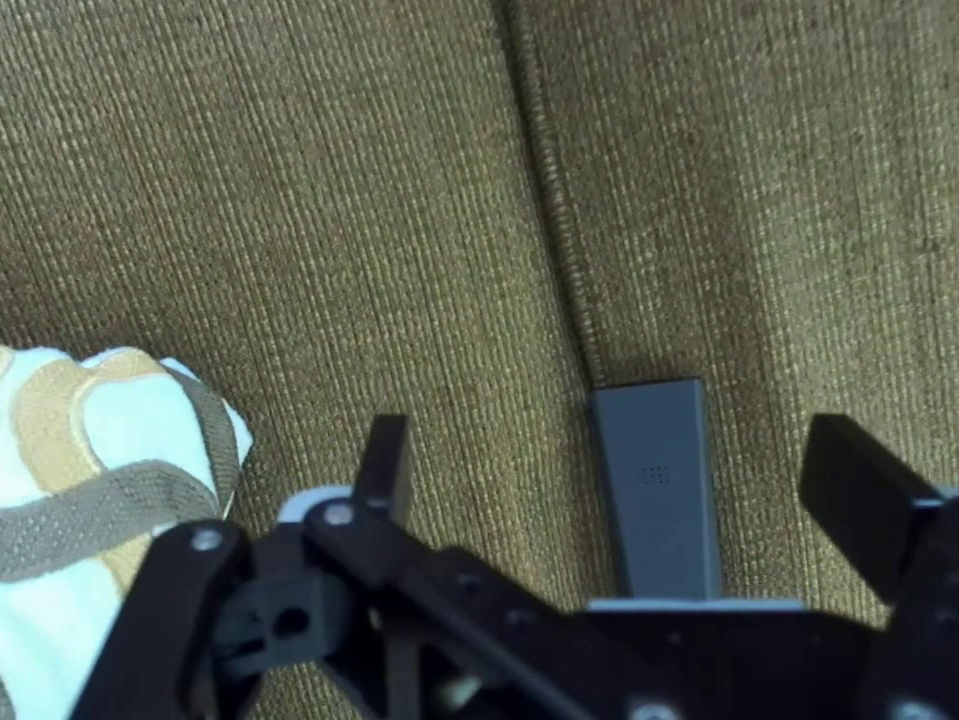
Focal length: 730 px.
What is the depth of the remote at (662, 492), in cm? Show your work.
Real size ≈ 4.3 cm
Edges: (606, 498), (711, 488)
Size in pixels = √((711 − 606)² + (498 − 488)²) = 105 px
Distance from the camera = focal length × real size / size in pixels = 730 × 4.3 / 105 = 29.9 cm
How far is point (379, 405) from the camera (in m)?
0.307
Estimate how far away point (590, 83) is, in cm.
29.0
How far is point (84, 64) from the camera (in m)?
0.292
